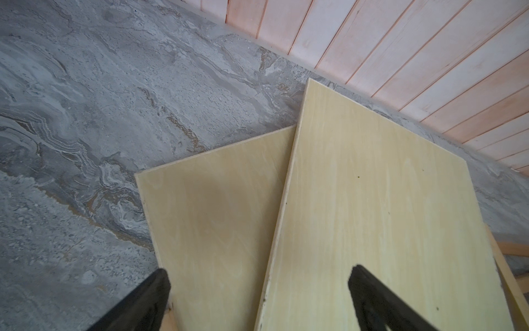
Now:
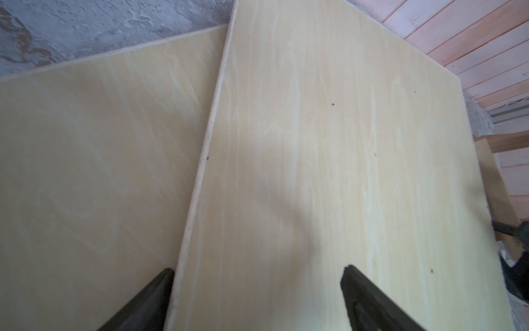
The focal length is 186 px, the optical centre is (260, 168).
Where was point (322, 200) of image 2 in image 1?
[346, 235]
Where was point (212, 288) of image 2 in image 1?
[281, 272]
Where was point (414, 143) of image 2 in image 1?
[420, 205]
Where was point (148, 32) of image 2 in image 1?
[245, 134]
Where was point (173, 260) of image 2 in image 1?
[259, 257]
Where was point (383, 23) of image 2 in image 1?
[399, 112]
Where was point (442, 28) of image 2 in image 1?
[454, 114]
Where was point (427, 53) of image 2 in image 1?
[445, 131]
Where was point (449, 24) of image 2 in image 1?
[459, 111]
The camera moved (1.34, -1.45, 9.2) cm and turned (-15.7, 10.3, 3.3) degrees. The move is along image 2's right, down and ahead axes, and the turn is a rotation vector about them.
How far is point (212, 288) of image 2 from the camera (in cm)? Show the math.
Same point in image 1: (281, 272)
Lens distortion: small, but non-square pixels can throw off triangulation
Estimated depth ~ 8.5 cm
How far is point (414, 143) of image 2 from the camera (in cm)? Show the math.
Same point in image 1: (420, 205)
Lens distortion: small
Without the rotation = (420, 205) rotated by (15.7, -10.3, -3.3) degrees = (368, 145)
Disparity in x = 368 - 414 = -46 px
Pixels from centre = 368 - 260 = 108 px
Depth = (focal length * move right - pixels from centre * move ahead) / disparity = (186 * 1.34 - 108 * 9.2) / (-46) = (249.24 - 993.6) / (-46) = -744.36 / (-46) = 16.2 cm
